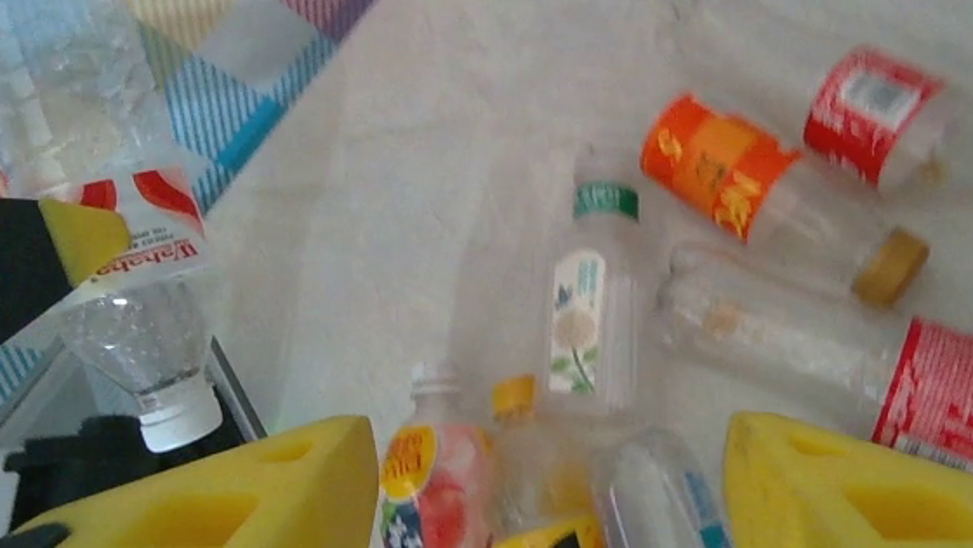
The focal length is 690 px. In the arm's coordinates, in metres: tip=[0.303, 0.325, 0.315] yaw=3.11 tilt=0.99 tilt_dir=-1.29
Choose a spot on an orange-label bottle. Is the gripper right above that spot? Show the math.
Orange-label bottle: pixel (721, 164)
Going straight down, the gripper lands at: (809, 504)
Gap right in the image: about -0.008 m
Gap up in the image: about 0.161 m
Image right, in the arm's axes = (cos(yaw), sin(yaw)) = (cos(3.11), sin(3.11)) = (-1.000, 0.032)
Image up, in the arm's axes = (-sin(yaw), cos(yaw)) = (-0.032, -1.000)
Move = gap right * image right + gap up * image up = -0.008 * (-1.000, 0.032) + 0.161 * (-0.032, -1.000) = (0.003, -0.161) m
Goal = tip + move = (0.303, 0.325) + (0.003, -0.161) = (0.306, 0.164) m
Distance to move = sqrt(0.003^2 + (-0.161)^2) = 0.161 m
Lined up (within 0.02 m)? 0.161 >= 0.02, so no
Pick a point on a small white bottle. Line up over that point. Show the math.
Small white bottle: pixel (589, 371)
Going straight down, the gripper lands at: (809, 504)
Gap right in the image: about -0.091 m
Gap up in the image: about 0.063 m
Image right, in the arm's axes = (cos(yaw), sin(yaw)) = (cos(3.11), sin(3.11)) = (-1.000, 0.032)
Image up, in the arm's axes = (-sin(yaw), cos(yaw)) = (-0.032, -1.000)
Move = gap right * image right + gap up * image up = -0.091 * (-1.000, 0.032) + 0.063 * (-0.032, -1.000) = (0.089, -0.066) m
Goal = tip + move = (0.303, 0.325) + (0.089, -0.066) = (0.392, 0.259) m
Distance to move = sqrt(0.089^2 + (-0.066)^2) = 0.111 m
Already lined up (within 0.02 m)? 0.111 >= 0.02, so no
